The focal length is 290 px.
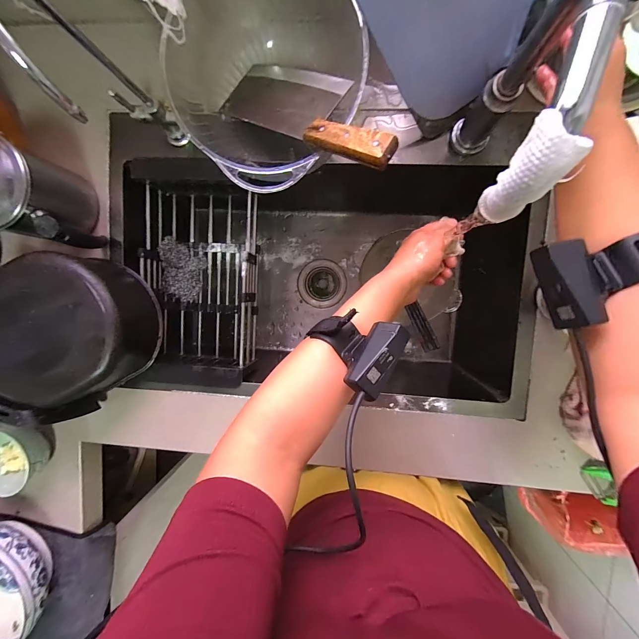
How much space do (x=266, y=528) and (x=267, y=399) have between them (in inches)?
3.44

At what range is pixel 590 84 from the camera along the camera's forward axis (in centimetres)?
17.7

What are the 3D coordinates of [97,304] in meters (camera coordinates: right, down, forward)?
(-0.288, -0.020, 0.373)

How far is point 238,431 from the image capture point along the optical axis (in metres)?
0.230

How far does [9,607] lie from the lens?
0.504 m

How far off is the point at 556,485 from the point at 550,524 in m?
0.195

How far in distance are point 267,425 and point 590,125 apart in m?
0.371

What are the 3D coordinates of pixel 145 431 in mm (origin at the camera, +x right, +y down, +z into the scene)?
(-344, 221, 567)

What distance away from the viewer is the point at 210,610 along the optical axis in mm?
152

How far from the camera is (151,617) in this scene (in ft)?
0.485

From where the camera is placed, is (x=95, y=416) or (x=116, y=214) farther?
(x=95, y=416)

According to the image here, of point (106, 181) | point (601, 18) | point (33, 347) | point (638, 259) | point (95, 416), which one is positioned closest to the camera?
point (601, 18)

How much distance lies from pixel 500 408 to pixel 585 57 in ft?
1.353

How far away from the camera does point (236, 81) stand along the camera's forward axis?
0.434 metres

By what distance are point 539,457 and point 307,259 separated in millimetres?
545

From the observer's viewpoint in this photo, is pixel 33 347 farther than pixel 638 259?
Yes

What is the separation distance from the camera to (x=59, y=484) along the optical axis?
0.494 metres

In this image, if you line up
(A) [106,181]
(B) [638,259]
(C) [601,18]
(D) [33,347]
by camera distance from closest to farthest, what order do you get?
(C) [601,18]
(B) [638,259]
(D) [33,347]
(A) [106,181]

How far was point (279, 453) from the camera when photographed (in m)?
0.228

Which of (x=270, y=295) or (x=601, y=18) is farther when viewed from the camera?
(x=270, y=295)

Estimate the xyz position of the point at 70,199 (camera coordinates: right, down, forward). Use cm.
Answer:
(-37.6, -18.1, 43.3)

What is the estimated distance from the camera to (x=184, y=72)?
16.97 inches

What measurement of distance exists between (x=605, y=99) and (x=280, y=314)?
56.3 cm
